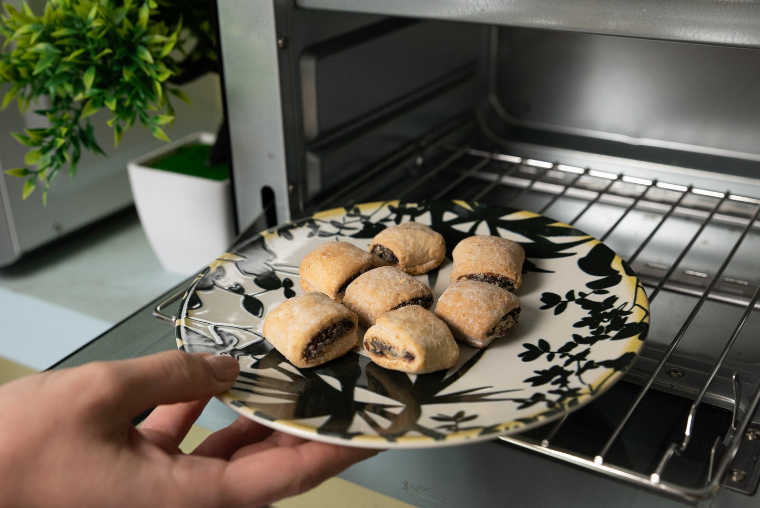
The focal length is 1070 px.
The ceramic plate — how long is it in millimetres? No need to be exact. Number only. 236
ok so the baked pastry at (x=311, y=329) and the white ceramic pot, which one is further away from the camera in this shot white ceramic pot
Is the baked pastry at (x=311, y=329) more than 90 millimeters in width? No
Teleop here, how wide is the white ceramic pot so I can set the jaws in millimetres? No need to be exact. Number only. 71
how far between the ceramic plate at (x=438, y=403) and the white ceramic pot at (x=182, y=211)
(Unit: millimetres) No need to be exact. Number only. 362
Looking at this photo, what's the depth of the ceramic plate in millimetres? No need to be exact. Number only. 504
